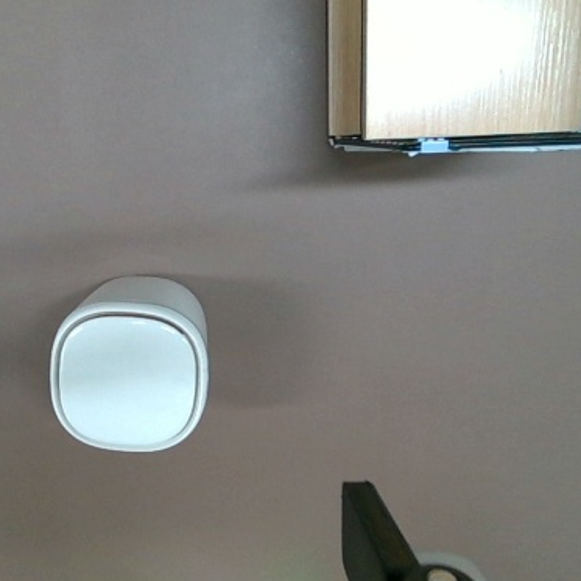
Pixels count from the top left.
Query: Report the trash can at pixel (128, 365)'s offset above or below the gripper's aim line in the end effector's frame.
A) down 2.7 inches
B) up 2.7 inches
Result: A)
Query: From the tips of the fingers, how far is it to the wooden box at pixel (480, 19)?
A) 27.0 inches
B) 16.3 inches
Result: B)
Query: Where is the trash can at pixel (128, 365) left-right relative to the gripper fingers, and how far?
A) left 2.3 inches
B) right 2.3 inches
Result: A)
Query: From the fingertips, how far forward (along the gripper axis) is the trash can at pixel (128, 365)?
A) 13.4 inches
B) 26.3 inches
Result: A)
